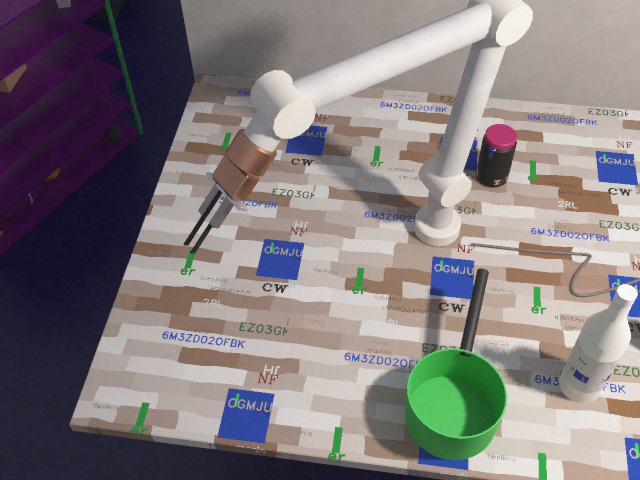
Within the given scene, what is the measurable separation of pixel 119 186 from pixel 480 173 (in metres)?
1.535

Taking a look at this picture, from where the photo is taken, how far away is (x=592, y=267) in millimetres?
1622

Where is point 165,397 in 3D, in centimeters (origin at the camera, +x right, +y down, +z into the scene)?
(-28.5, 29.1, 145.3)

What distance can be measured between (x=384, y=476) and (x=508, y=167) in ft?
3.106

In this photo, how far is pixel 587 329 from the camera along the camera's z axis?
1.305 meters

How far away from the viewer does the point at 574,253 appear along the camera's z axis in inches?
64.47

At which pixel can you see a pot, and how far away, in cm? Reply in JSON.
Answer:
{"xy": [456, 394], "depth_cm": 144.4}

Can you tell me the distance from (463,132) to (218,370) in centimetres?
63.6

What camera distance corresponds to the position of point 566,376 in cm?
141.6

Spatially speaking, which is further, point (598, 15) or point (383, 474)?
point (383, 474)

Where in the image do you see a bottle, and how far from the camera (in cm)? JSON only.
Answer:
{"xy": [598, 349], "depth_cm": 129.4}

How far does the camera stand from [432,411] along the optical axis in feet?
4.670

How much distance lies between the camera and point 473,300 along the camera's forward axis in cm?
144.2

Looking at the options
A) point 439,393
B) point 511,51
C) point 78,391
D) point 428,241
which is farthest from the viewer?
point 78,391

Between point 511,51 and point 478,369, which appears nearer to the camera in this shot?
point 478,369

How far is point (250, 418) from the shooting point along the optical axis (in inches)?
56.08

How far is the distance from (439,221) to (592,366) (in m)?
0.441

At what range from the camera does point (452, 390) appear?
4.753 feet

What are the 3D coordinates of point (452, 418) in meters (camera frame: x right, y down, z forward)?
(0.238, 0.321, 1.414)
